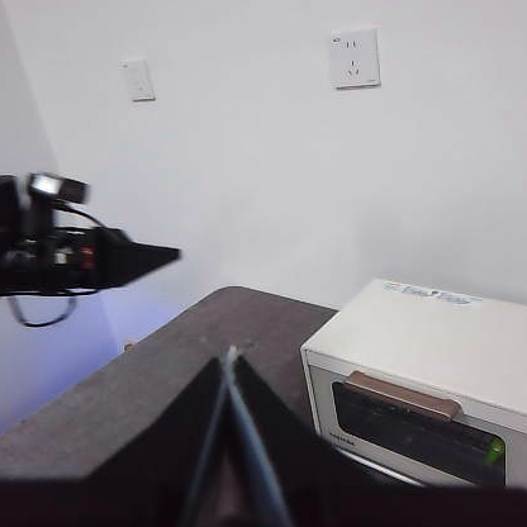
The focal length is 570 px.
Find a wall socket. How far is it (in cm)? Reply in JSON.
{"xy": [352, 50], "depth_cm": 90.3}
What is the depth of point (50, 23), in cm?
135.3
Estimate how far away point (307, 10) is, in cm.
92.3
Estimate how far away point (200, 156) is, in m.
1.229
